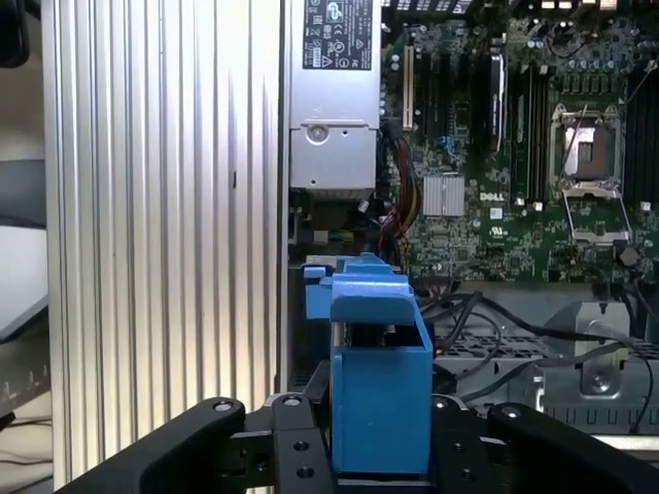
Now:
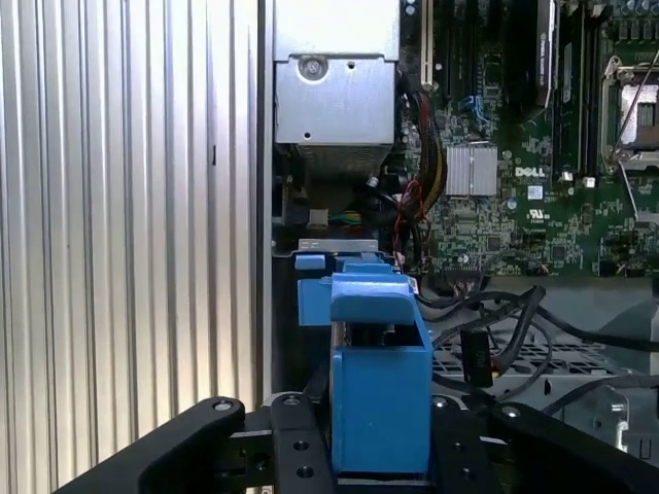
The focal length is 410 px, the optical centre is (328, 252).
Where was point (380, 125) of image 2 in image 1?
[365, 175]
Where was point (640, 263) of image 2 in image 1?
[581, 271]
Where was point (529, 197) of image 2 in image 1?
[491, 217]
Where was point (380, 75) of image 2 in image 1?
[365, 139]
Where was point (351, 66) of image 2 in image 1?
[345, 132]
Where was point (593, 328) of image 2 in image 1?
[540, 324]
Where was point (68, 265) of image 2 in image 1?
[114, 269]
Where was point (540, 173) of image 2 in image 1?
[500, 198]
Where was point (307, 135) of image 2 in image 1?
[313, 182]
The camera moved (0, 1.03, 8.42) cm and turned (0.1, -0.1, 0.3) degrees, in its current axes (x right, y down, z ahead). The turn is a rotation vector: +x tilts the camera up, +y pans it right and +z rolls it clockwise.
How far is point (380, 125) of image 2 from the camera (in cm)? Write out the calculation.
Same point in image 1: (365, 175)
Lens distortion: small
Corrected for the turn = (365, 175) rotated by (-0.1, 0.1, -0.3) degrees = (365, 176)
Disparity in y = 176 - 125 = 51 px
Pixels from centre = 176 - 252 = -76 px
Depth = (focal length * move down - pixels from centre * move ahead) / disparity = (410 * 1.03 - (-76) * 8.42) / 51 = (422.3 - (-639.92)) / 51 = 1062.22 / 51 = 20.8 cm
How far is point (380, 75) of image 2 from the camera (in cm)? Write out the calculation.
Same point in image 1: (365, 139)
Lens distortion: small
Corrected for the turn = (365, 139) rotated by (-0.1, 0.1, -0.3) degrees = (365, 140)
Disparity in y = 140 - 75 = 65 px
Pixels from centre = 140 - 252 = -112 px
Depth = (focal length * move down - pixels from centre * move ahead) / disparity = (410 * 1.03 - (-112) * 8.42) / 65 = (422.3 - (-943.04)) / 65 = 1365.34 / 65 = 21.0 cm
